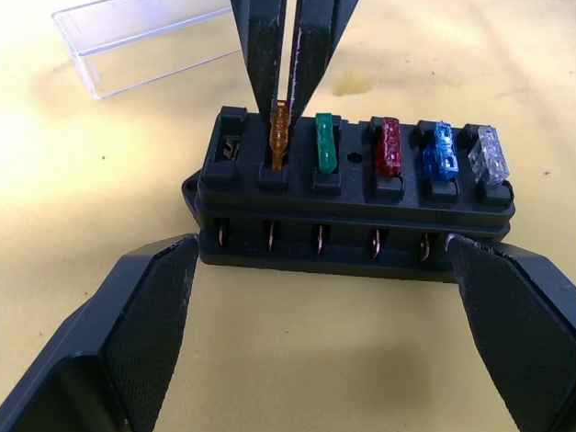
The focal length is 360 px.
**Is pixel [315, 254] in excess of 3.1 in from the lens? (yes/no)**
Yes

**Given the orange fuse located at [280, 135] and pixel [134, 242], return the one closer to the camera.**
The orange fuse located at [280, 135]

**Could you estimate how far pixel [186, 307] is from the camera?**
3.6 in

